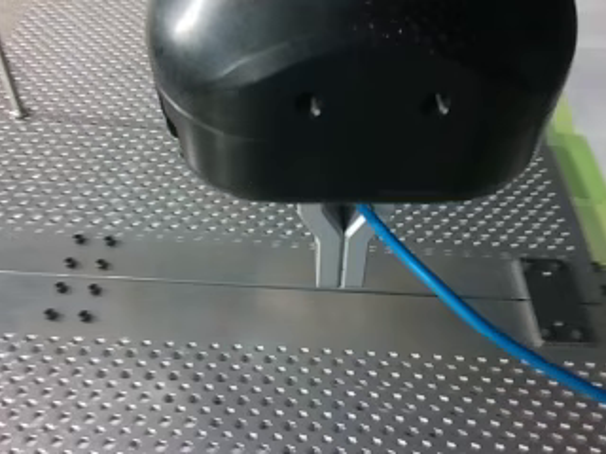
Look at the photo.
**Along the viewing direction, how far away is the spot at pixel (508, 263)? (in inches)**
about 23.4 in

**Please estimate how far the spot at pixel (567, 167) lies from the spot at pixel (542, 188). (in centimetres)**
about 5.7 cm

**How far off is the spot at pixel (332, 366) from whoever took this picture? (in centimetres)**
about 50.3 cm

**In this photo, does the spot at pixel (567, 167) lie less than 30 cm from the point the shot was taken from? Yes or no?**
no

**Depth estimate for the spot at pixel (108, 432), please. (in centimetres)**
about 45.0 cm

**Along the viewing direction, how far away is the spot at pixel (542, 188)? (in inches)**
about 26.6 in

